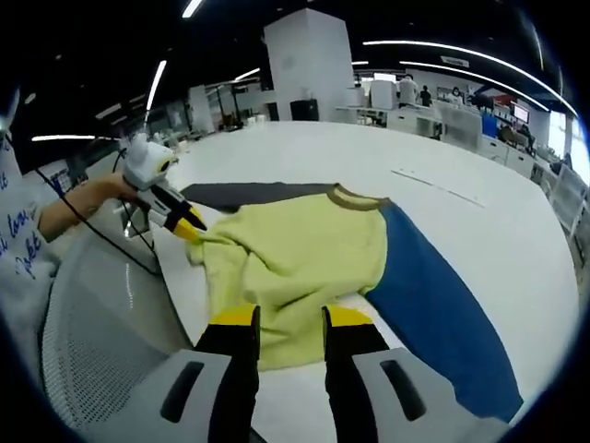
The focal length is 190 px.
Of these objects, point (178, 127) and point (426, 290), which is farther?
point (178, 127)

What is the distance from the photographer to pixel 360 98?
2.116m

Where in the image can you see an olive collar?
[355,196]

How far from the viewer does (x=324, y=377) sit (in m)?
0.143

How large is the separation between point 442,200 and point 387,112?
2133mm

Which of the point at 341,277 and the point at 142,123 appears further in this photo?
the point at 142,123

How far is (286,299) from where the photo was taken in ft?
0.610

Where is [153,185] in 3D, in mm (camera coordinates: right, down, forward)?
(-231, -60, 262)

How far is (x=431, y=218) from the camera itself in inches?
11.84

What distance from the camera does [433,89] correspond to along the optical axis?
3685 millimetres

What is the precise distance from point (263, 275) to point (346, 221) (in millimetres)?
170

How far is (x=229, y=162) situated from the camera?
0.717 metres

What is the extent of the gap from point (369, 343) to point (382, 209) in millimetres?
304

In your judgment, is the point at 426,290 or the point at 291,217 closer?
the point at 426,290

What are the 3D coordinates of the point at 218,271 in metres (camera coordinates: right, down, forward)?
(-0.104, 0.071, 0.257)

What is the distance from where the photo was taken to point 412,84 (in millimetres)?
2709

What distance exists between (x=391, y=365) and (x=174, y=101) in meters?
6.953

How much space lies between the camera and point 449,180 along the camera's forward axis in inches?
15.94
